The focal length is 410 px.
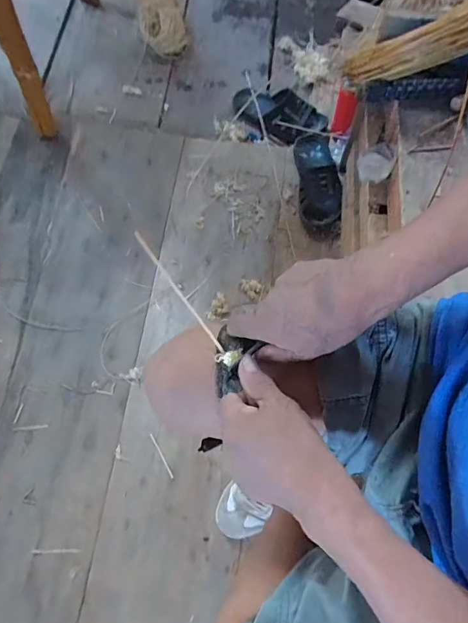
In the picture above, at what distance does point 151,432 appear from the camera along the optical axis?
0.755 m

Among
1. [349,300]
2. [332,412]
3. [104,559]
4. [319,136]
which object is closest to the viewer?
[349,300]

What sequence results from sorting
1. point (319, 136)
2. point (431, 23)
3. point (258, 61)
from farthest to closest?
point (258, 61) > point (319, 136) > point (431, 23)

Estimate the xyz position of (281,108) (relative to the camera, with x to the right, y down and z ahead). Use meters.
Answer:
(0.120, -0.501, 1.024)

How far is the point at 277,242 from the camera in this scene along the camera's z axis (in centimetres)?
89.4

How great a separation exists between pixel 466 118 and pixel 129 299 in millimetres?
671

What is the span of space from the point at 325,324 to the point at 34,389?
66.1cm

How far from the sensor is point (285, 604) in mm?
387

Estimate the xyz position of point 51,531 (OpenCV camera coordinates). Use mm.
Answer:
(-313, 380, 705)

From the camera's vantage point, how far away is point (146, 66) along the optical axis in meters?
1.097

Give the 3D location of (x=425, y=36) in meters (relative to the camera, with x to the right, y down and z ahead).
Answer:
(0.260, -0.372, 0.553)

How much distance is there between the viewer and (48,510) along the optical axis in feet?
2.355

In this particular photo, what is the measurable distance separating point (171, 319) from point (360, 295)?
0.571 meters

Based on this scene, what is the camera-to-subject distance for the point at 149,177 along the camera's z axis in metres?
0.933

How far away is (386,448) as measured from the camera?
340 mm

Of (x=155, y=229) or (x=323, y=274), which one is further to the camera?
(x=155, y=229)

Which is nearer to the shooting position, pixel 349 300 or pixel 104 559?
pixel 349 300

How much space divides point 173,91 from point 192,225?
1.425ft

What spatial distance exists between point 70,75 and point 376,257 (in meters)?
1.147

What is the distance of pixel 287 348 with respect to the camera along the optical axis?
13.19 inches

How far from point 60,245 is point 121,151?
0.849ft

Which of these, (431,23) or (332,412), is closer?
(332,412)

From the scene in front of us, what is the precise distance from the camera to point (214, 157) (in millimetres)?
990
